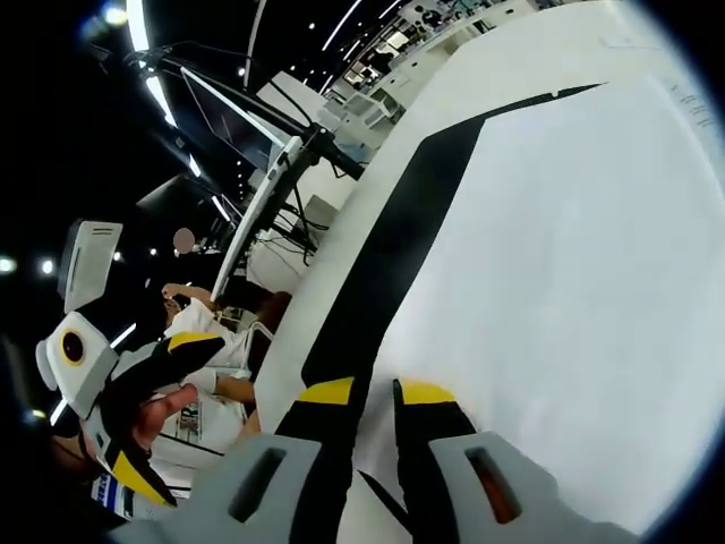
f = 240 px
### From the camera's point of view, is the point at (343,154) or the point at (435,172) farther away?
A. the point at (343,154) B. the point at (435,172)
A

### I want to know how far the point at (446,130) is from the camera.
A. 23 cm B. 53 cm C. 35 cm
A

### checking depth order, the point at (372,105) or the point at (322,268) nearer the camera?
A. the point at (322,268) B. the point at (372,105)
A

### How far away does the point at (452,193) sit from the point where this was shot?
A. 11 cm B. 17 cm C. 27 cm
B

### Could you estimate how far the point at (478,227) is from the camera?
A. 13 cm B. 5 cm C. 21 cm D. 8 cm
A

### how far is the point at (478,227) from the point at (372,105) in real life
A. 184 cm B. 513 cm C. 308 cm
C

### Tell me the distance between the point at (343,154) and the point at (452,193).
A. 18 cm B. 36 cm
B

